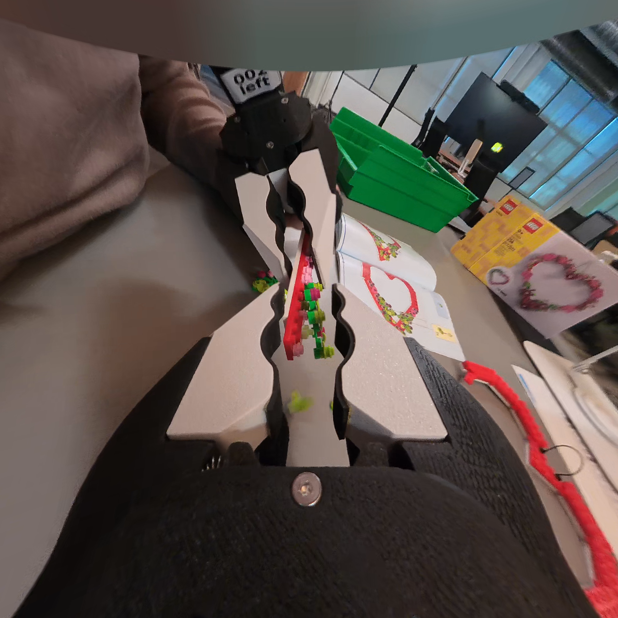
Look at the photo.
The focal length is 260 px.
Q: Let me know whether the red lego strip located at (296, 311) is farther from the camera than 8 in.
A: No
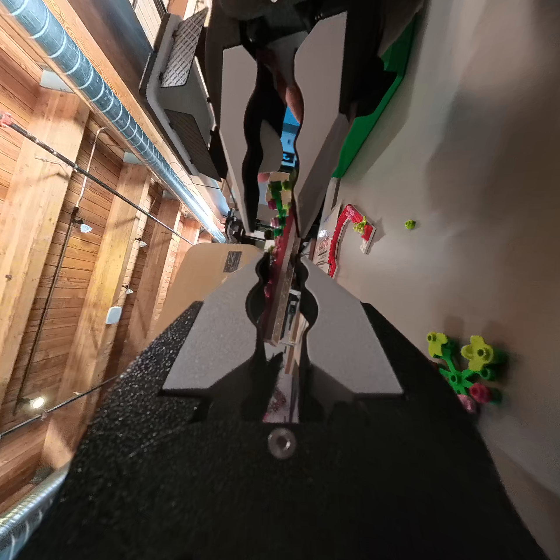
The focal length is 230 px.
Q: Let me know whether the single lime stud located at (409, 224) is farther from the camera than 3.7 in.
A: Yes
